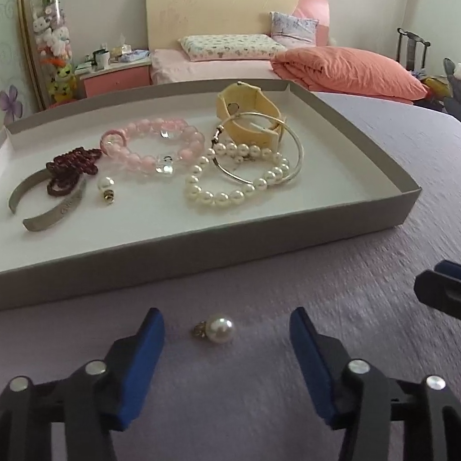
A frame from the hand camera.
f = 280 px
In this photo, of the metal cuff at (35,224) and the pearl earring at (218,327), the one closer to the camera is the pearl earring.
